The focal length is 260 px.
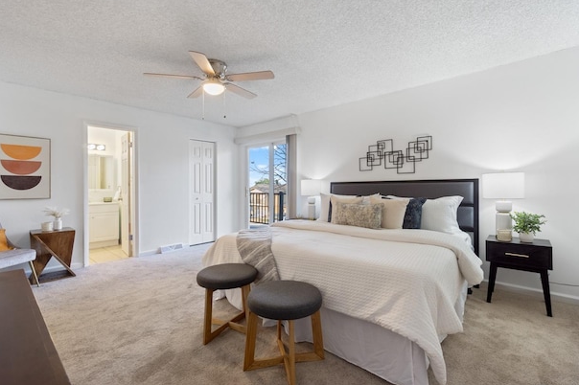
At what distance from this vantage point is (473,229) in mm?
3066

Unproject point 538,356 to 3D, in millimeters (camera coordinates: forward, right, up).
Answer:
(1792, 1708, -1129)

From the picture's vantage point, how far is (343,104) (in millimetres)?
4334

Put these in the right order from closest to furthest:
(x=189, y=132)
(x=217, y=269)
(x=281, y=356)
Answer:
(x=281, y=356) → (x=217, y=269) → (x=189, y=132)

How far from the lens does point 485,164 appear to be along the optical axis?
10.1 feet

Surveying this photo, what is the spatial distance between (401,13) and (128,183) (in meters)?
4.77

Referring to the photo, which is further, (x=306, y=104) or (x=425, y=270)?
(x=306, y=104)

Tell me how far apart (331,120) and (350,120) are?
0.37 meters

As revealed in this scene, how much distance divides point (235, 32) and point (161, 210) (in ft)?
11.6

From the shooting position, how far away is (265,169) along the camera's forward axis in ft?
19.1

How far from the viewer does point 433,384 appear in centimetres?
155

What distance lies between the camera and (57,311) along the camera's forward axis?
2482mm

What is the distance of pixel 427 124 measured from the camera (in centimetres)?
351

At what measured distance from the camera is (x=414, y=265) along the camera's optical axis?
159cm

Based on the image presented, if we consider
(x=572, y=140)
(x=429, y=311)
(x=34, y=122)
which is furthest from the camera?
(x=34, y=122)

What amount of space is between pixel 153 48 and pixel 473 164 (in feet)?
12.3

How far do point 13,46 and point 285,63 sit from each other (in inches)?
103

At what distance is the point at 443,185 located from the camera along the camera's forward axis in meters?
3.29

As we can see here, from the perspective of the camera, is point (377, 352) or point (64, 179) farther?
point (64, 179)

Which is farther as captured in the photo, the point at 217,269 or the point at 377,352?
the point at 217,269

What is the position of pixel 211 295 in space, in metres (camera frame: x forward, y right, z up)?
(2.02, -0.60, -0.80)

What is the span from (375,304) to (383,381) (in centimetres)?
49

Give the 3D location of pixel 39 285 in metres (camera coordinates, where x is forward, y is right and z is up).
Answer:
(3.13, -2.99, -1.12)
